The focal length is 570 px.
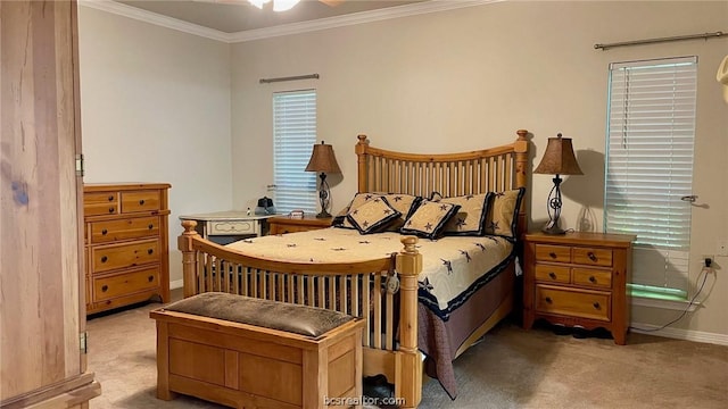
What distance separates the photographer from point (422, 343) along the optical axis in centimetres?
284

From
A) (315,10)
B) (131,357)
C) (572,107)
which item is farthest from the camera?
(315,10)

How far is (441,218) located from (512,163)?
889 millimetres

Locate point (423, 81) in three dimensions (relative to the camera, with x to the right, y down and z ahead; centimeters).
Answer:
(53, -109, 500)

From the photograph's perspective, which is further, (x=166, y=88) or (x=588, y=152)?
(x=166, y=88)

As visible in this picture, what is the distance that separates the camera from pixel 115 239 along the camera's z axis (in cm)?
452

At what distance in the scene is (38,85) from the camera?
1.46 meters

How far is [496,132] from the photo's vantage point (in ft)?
15.4

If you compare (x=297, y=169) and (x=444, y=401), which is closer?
(x=444, y=401)

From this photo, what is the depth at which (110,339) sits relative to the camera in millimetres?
4012

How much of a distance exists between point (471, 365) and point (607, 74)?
238 centimetres

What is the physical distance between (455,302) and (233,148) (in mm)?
3793

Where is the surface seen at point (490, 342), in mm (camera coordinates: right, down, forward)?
(884, 963, 3941)

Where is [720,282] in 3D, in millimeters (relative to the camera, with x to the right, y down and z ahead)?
(2467, 539, 3914)

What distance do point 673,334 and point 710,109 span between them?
160 centimetres

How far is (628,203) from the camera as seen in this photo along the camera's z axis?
420cm

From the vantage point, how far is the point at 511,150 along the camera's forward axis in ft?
14.9

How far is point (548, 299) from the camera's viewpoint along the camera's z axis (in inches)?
162

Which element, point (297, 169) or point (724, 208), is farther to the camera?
point (297, 169)

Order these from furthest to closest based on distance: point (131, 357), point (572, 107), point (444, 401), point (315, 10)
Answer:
1. point (315, 10)
2. point (572, 107)
3. point (131, 357)
4. point (444, 401)

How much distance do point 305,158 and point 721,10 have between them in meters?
3.70

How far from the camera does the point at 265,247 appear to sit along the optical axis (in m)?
3.57

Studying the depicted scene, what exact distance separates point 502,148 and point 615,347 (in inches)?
67.4
